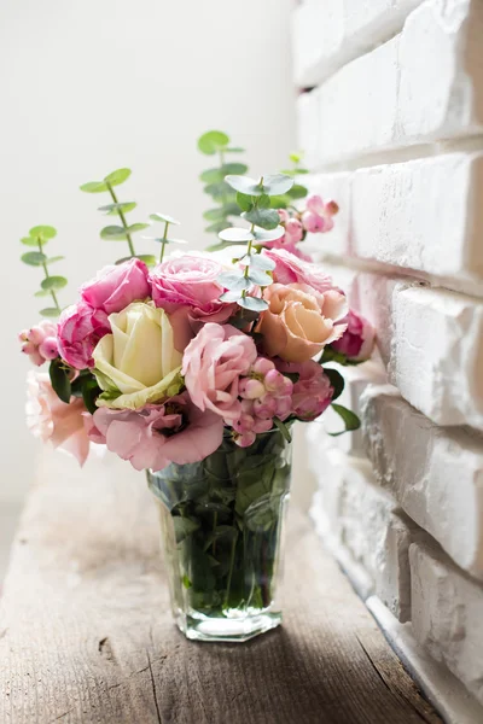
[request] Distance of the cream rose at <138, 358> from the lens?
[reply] 822 millimeters
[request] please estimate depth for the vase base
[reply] 941 millimeters
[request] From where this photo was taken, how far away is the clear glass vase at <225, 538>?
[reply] 911 millimeters
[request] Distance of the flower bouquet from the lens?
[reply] 804 millimeters
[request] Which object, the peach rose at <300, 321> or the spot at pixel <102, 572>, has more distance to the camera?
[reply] the spot at pixel <102, 572>
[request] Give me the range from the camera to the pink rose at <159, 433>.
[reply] 847 millimeters
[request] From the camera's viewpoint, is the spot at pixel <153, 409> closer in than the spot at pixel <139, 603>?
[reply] yes
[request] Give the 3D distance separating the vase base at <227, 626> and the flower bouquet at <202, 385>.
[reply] 222 millimeters
